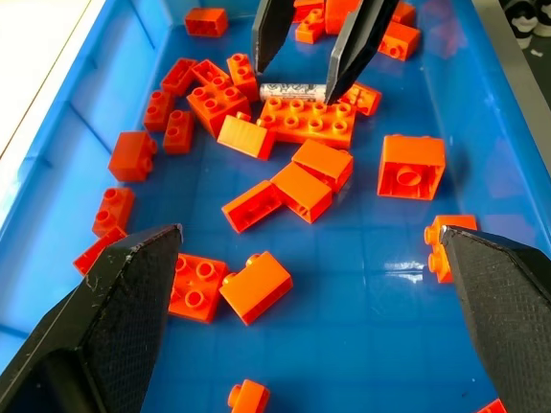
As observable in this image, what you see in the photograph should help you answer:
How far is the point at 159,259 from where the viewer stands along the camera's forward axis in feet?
0.271

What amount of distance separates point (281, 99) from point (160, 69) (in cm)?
11.0

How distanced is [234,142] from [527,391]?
189 mm

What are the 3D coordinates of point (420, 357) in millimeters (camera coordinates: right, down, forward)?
(64, 67, 164)

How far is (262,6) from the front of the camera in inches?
8.45

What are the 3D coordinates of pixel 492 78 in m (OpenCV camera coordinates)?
(0.101, -0.060, 0.174)

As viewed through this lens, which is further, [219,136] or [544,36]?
[544,36]

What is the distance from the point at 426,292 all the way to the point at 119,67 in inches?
8.96

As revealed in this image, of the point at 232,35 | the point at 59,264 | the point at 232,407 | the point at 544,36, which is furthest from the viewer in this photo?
the point at 544,36

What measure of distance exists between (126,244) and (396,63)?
0.811ft

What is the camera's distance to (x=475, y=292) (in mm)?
81

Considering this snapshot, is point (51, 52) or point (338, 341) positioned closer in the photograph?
point (338, 341)

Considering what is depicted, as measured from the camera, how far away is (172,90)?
26.4 centimetres

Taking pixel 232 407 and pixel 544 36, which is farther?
pixel 544 36

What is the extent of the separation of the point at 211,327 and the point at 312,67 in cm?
19.2

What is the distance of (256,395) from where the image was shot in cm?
15.2

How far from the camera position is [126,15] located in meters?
0.258

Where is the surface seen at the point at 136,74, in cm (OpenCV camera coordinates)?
(-9.7, -9.2, 26.4)

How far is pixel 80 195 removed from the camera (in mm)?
202

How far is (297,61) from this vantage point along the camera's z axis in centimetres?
27.9

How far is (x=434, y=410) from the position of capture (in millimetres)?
153

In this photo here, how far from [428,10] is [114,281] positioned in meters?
0.269

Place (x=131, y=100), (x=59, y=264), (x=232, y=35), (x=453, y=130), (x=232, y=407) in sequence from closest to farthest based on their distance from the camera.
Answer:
1. (x=232, y=407)
2. (x=59, y=264)
3. (x=453, y=130)
4. (x=131, y=100)
5. (x=232, y=35)
